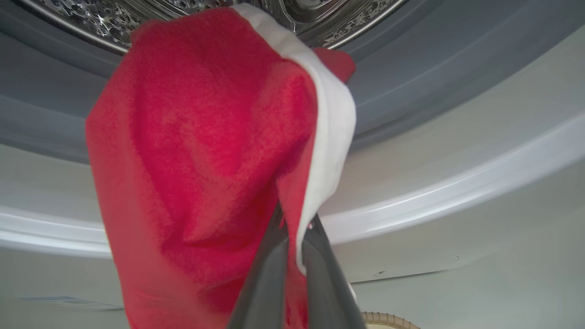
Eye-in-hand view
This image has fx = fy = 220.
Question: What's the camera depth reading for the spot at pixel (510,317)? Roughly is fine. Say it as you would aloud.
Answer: Thirteen inches.

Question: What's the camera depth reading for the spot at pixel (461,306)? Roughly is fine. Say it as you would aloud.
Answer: Thirteen inches.

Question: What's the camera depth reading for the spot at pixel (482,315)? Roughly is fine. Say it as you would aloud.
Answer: Thirteen inches.

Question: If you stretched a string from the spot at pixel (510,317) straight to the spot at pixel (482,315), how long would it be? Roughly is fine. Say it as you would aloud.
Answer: Two inches.

